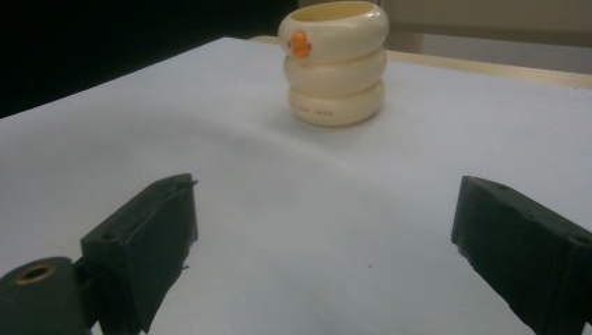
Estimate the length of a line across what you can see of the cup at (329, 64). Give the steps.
Actual size ≈ 9.6 cm
Opposite edges: (284, 64), (386, 64)
Size in pixels = 386 − 284 = 102 px
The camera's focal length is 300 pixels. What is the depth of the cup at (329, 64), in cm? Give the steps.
Distance from the camera = focal length × actual size / size in pixels = 300 × 9.6 / 102 = 28.2 cm
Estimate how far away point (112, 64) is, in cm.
56.7
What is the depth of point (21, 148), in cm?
34.8
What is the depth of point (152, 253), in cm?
6.7
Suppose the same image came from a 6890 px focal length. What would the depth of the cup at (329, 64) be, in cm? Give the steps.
Distance from the camera = focal length × actual size / size in pixels = 6890 × 9.6 / 102 = 648.5 cm
